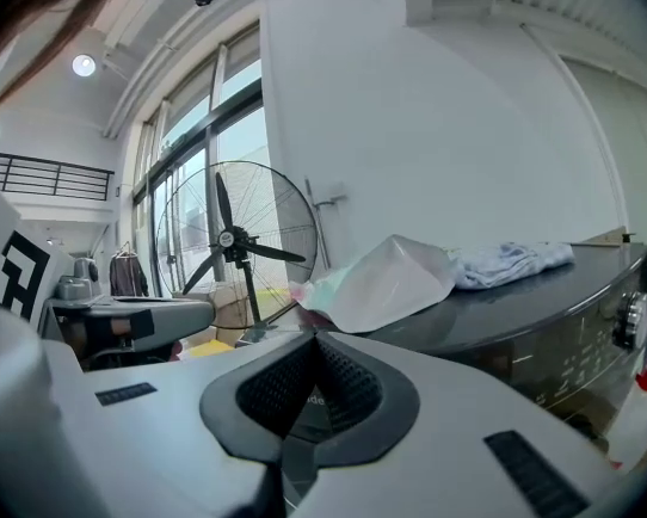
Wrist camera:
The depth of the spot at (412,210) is 747 millimeters.
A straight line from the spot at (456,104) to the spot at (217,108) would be 2085 millimeters long.
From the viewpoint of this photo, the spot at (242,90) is 1222 millimeters away.
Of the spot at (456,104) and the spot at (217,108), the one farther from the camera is the spot at (217,108).
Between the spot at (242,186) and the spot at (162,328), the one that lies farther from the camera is the spot at (242,186).
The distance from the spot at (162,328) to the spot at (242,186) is 894 millimeters.
